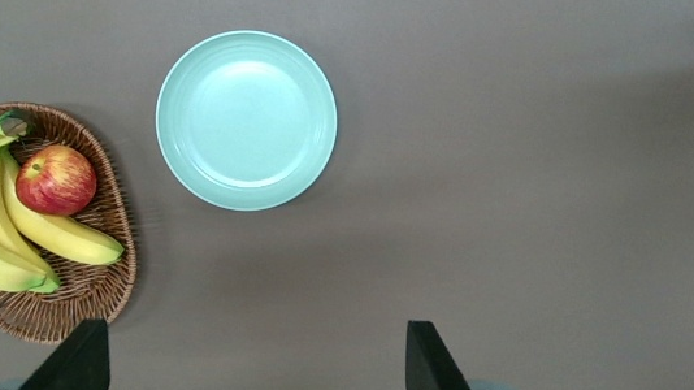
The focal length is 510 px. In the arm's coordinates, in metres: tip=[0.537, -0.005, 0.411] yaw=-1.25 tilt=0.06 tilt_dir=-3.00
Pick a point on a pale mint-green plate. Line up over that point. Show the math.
Pale mint-green plate: pixel (244, 103)
Where the gripper would land: (286, 141)
Error right in the picture ≈ -0.045 m
Error up in the picture ≈ 0.045 m
Picture right, in the arm's axes = (cos(yaw), sin(yaw)) = (cos(-1.25), sin(-1.25)) = (0.315, -0.949)
Picture up, in the arm's axes = (-sin(yaw), cos(yaw)) = (0.949, 0.315)
Move = error right × picture right + error up × picture up = -0.045 × (0.315, -0.949) + 0.045 × (0.949, 0.315) = (0.029, 0.057) m
Target = tip + move = (0.537, -0.005) + (0.029, 0.057) = (0.566, 0.052) m
Distance to move = √(0.029² + 0.057²) = 0.064 m
Lined up to begin with (within 0.02 m)? 0.064 ≥ 0.02, so no
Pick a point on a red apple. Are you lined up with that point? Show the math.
Red apple: pixel (57, 180)
Where the gripper would land: (286, 141)
Error right in the picture ≈ -0.230 m
Error up in the picture ≈ -0.024 m
Picture right, in the arm's axes = (cos(yaw), sin(yaw)) = (cos(-1.25), sin(-1.25)) = (0.315, -0.949)
Picture up, in the arm's axes = (-sin(yaw), cos(yaw)) = (0.949, 0.315)
Move = error right × picture right + error up × picture up = -0.230 × (0.315, -0.949) + (-0.024) × (0.949, 0.315) = (-0.095, 0.211) m
Target = tip + move = (0.537, -0.005) + (-0.095, 0.211) = (0.442, 0.206) m
Distance to move = √((-0.095)² + 0.211²) = 0.231 m
Lined up (within 0.02 m)? 0.231 ≥ 0.02, so no
